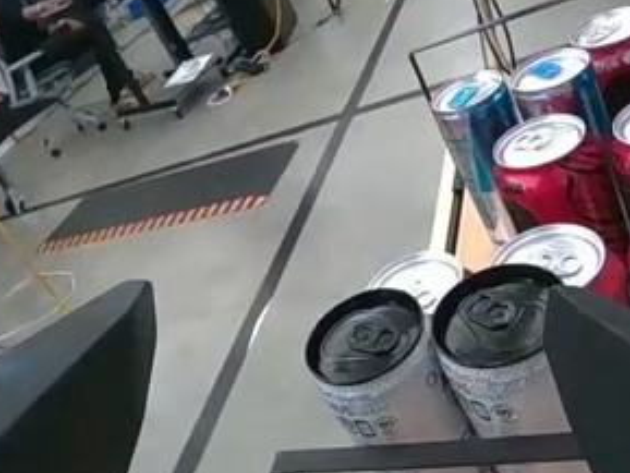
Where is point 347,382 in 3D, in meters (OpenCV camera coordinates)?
(0.013, 0.058, 0.290)

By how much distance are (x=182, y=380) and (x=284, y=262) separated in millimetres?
545

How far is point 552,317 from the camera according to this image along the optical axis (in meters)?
0.108

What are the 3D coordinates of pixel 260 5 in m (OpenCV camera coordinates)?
(-0.345, -1.457, 4.360)

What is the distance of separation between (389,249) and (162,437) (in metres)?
0.885

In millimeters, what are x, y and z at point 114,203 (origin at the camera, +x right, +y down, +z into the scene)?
(-1051, -173, 3656)

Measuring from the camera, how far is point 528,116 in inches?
18.26

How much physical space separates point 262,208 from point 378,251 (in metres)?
0.736

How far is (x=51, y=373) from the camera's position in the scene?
74 millimetres

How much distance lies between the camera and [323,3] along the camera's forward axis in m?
4.804

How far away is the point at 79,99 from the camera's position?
18.743 feet

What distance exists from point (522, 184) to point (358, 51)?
3.514 metres

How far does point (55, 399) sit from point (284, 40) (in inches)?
183.12

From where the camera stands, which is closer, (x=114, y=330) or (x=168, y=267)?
(x=114, y=330)

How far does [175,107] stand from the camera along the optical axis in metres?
4.385

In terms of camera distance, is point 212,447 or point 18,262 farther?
point 18,262

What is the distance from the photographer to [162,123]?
4366mm

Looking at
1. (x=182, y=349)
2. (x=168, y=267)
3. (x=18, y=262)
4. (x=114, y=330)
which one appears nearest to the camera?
(x=114, y=330)

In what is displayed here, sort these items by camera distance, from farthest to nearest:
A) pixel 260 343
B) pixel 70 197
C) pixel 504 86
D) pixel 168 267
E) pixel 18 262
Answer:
pixel 70 197, pixel 18 262, pixel 168 267, pixel 260 343, pixel 504 86

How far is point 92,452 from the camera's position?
0.082 m

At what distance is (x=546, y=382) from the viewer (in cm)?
26.1

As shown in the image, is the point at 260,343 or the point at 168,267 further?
the point at 168,267

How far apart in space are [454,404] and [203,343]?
2.070m
